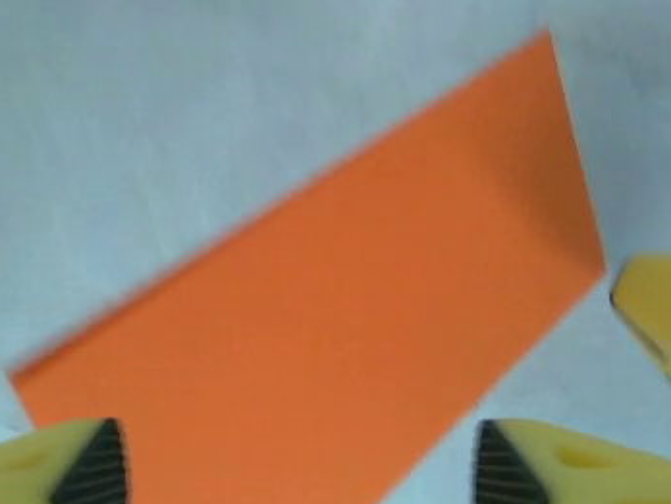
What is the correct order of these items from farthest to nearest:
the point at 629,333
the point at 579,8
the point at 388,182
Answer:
1. the point at 629,333
2. the point at 579,8
3. the point at 388,182

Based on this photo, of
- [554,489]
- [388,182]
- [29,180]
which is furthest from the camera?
[388,182]

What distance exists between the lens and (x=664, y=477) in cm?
7.8

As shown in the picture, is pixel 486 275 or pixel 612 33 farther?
pixel 612 33

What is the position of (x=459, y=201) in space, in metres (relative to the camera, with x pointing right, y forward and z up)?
(0.038, 0.235, 0.016)

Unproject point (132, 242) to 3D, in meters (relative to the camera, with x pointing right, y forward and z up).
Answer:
(-0.045, 0.167, 0.002)

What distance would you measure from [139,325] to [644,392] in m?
0.238

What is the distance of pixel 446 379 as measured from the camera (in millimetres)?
245

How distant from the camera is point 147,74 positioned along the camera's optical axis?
0.162 meters

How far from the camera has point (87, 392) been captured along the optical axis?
0.166 m

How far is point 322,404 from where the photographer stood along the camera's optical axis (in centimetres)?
21.2

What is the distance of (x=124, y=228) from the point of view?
6.50 inches

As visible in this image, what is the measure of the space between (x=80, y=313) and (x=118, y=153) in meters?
0.035

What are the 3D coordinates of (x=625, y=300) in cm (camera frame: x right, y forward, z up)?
(7.6, 20.4, -1.2)

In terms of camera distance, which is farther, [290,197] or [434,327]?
[434,327]

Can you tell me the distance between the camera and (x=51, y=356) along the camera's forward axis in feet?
0.524

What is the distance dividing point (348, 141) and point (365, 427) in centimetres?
8.3

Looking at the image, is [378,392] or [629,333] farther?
[629,333]

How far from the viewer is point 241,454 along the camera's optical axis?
19.7 centimetres

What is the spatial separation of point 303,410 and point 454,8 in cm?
12.2

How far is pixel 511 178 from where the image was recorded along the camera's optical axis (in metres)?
0.250

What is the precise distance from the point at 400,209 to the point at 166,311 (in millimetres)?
76

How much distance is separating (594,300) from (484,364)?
0.064 metres
